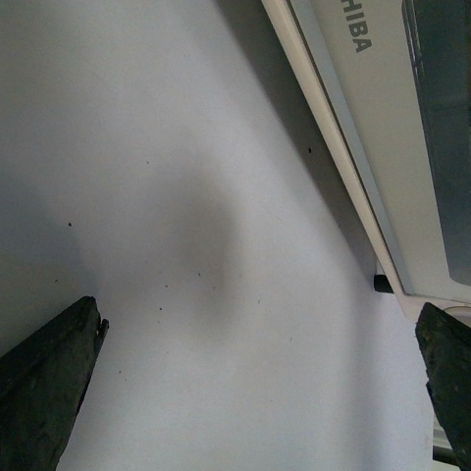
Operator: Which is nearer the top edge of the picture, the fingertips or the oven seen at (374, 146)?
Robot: The oven seen at (374, 146).
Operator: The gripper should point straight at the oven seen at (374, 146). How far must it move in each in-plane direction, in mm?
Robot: 65 millimeters to the right and 13 millimeters up.
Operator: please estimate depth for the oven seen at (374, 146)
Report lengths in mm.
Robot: 185 millimeters.
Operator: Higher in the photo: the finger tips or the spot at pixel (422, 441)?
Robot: The finger tips.
